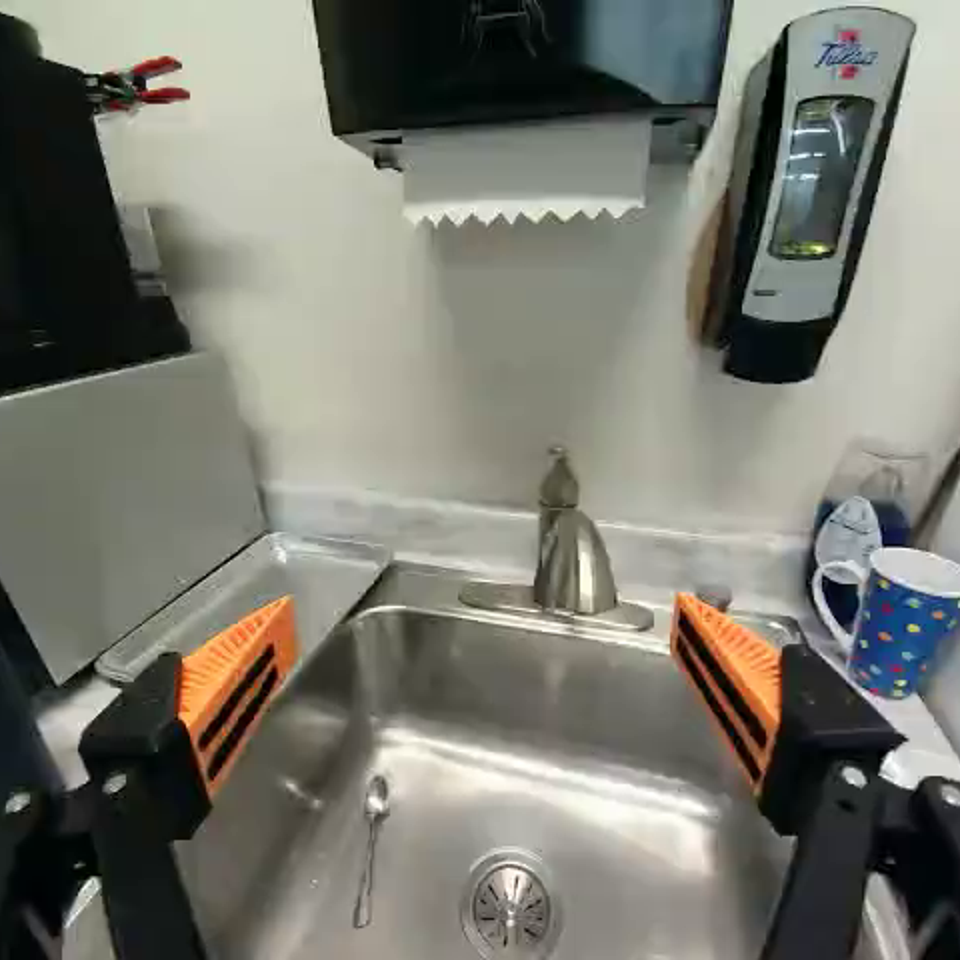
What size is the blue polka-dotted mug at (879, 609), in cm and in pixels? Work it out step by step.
True span ≈ 12.9 cm
Edges: (850, 654), (919, 551)
Apparent span = sqrt((919 - 850)^2 + (654 - 551)^2) = 124 px
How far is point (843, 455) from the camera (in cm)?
54.8
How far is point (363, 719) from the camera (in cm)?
66.7
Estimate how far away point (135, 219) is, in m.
0.569
